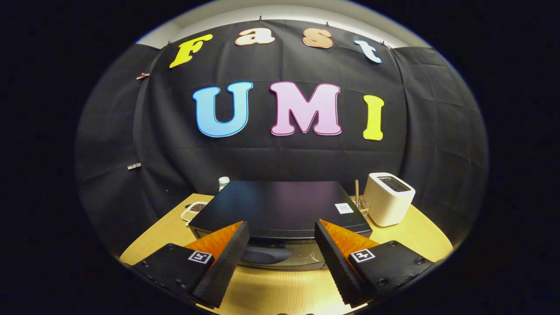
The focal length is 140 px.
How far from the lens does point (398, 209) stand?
337mm

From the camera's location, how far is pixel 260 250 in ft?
0.601

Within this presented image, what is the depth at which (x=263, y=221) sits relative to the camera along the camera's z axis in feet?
0.751

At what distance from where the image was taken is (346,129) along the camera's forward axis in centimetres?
69.8

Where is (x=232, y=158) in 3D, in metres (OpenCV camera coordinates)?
(-0.263, -0.028, 0.706)

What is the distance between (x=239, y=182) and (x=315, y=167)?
45.6 centimetres

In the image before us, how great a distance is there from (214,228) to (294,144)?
0.583 metres

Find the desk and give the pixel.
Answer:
[420,236]

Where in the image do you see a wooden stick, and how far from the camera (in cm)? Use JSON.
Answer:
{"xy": [357, 188], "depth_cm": 48.6}

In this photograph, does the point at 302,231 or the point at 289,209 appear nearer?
the point at 302,231

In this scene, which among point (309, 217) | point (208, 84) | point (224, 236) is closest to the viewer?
point (224, 236)

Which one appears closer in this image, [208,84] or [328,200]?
[328,200]

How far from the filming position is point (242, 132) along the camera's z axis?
0.672 metres

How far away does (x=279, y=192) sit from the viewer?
33.4 cm

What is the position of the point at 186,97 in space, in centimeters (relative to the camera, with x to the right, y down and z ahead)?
(-54.7, -42.1, 58.2)

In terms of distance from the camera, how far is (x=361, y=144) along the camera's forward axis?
725 mm

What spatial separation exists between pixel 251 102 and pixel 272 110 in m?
0.119

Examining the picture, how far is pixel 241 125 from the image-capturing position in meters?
0.662

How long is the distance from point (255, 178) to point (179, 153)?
18.64 inches
